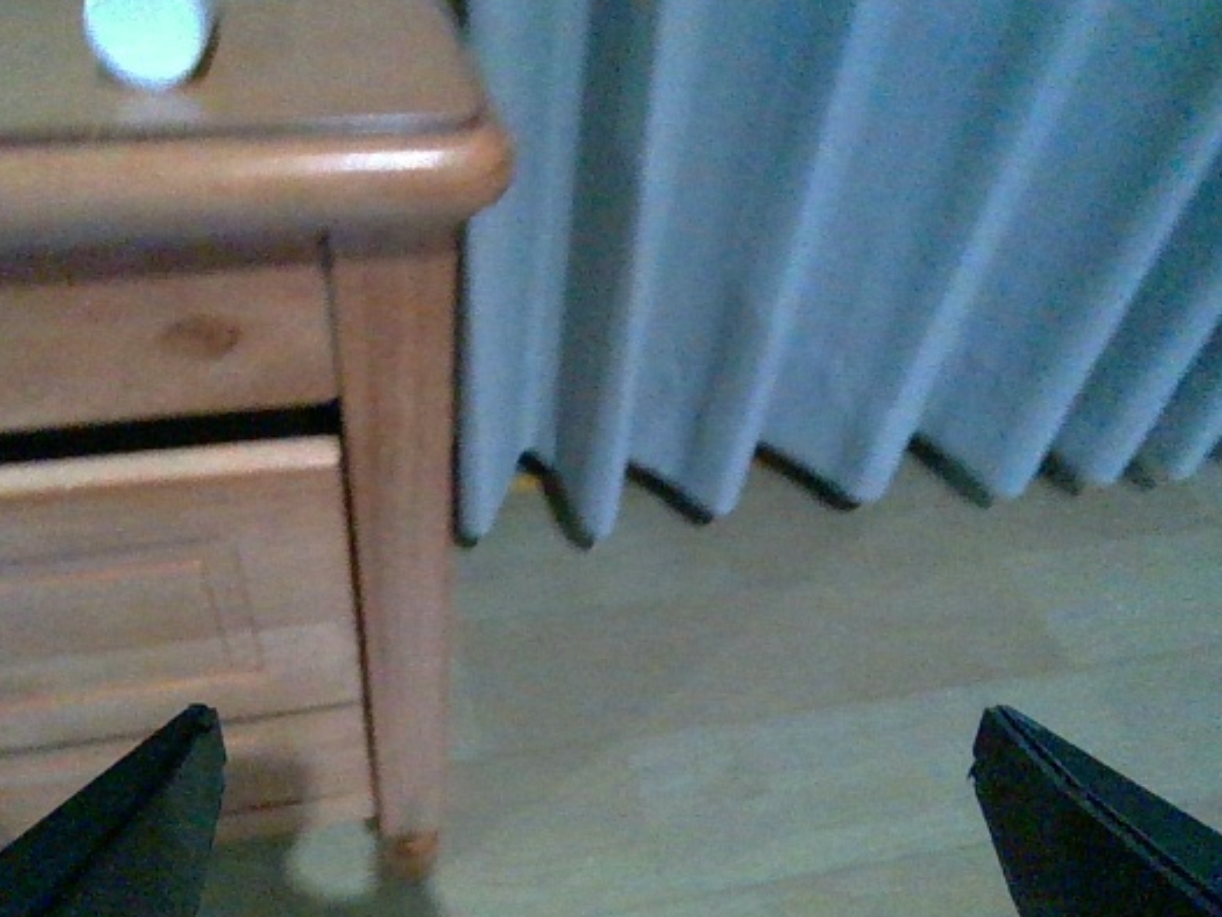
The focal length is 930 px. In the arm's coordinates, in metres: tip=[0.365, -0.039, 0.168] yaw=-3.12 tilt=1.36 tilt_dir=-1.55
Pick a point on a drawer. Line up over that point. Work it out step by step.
Drawer: pixel (147, 347)
Going straight down, the gripper lands: below the image
Error right in the image ≈ -0.119 m
Error up in the image ≈ 0.182 m
Image right, in the arm's axes = (cos(yaw), sin(yaw)) = (cos(-3.12), sin(-3.12)) = (-1.000, -0.022)
Image up, in the arm's axes = (-sin(yaw), cos(yaw)) = (0.022, -1.000)
Move = error right * image right + error up * image up = -0.119 * (-1.000, -0.022) + 0.182 * (0.022, -1.000) = (0.123, -0.179) m
New position = tip + move = (0.365, -0.039) + (0.123, -0.179) = (0.488, -0.218) m
Distance to move = sqrt(0.123^2 + (-0.179)^2) = 0.217 m
Lined up to begin with (within 0.02 m)? 0.217 >= 0.02, so no
